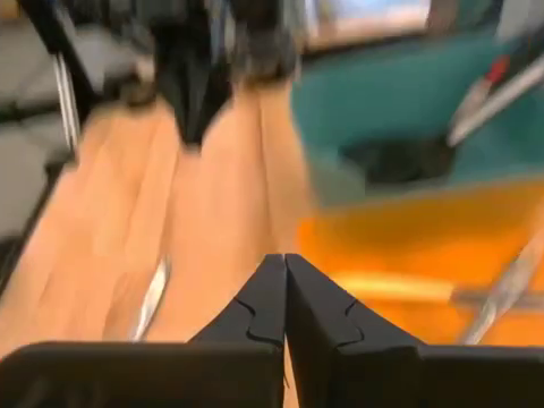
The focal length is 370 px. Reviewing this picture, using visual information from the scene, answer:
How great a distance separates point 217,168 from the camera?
520 mm

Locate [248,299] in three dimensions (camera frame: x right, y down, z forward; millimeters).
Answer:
(-5, 19, 73)

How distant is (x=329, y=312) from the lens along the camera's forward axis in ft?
0.230

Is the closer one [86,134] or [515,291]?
[515,291]

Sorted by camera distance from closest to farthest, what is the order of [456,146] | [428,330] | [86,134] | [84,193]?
[428,330], [456,146], [84,193], [86,134]

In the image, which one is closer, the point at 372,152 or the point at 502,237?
the point at 502,237

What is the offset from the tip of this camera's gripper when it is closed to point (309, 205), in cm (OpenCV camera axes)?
(4.0, -1.7, 33.8)

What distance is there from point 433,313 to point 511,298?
0.068 meters

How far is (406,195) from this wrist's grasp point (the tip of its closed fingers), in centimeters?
27.1

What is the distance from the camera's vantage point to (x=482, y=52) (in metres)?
0.415

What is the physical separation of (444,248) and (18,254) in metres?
0.510

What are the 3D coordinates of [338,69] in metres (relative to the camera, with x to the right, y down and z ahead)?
(0.074, -0.152, 0.418)

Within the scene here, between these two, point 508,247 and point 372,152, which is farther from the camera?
point 372,152

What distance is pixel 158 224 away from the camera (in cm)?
46.0

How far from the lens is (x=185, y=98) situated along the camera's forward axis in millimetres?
350

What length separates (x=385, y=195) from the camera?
1.144ft

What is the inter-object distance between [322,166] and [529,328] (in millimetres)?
222

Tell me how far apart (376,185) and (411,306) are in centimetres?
13.9

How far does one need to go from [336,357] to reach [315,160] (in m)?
0.293

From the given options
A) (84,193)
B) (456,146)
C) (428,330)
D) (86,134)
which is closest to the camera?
(428,330)

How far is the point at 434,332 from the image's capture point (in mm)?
326

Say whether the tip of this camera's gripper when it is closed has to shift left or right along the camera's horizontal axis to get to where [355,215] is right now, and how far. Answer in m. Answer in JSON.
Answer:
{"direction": "right", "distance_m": 0.077}

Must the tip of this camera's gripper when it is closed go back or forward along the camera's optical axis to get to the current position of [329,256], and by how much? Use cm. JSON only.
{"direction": "forward", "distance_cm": 28.5}

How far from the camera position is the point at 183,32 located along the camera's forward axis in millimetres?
346

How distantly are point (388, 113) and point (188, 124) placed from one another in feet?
0.823

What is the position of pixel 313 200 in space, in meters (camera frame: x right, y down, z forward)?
(0.050, -0.005, 0.453)

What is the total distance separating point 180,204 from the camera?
48.1 centimetres
